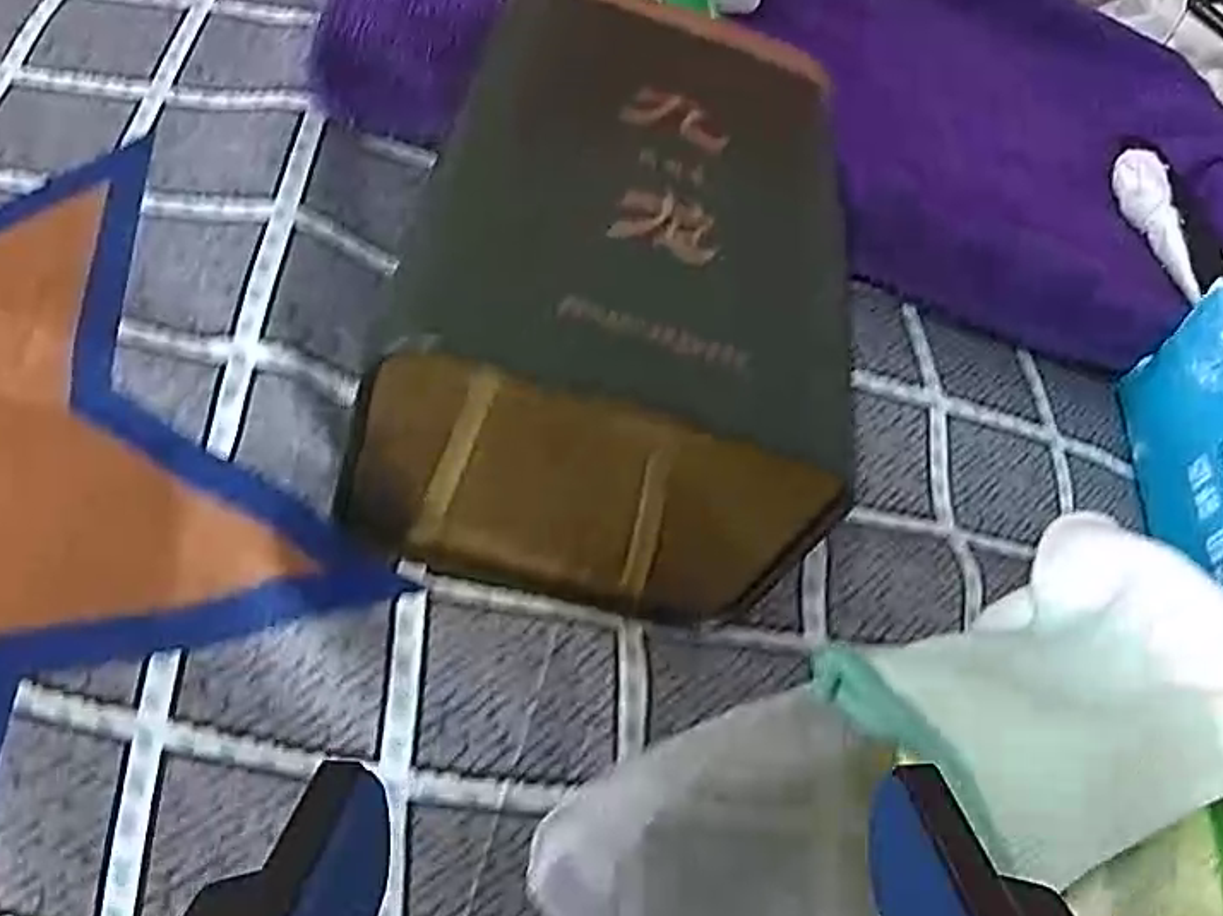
Pick the purple towel at pixel (922, 67) as your reference: is the dark green box at pixel (614, 307) to the left or to the right in the frame?
Left.
Which way along the image's horizontal axis does the white-mint cloth at pixel (1145, 701) need to go to meet the dark green box at pixel (614, 307)? Reply with left or right.
Left.
Quick one: is the purple towel at pixel (922, 67) farther from the lens than the white-mint cloth at pixel (1145, 701), or closer?
Farther.
Against the dark green box at pixel (614, 307), is the purple towel at pixel (922, 67) farther from or nearer to the camera? Reply farther or closer.
Farther.
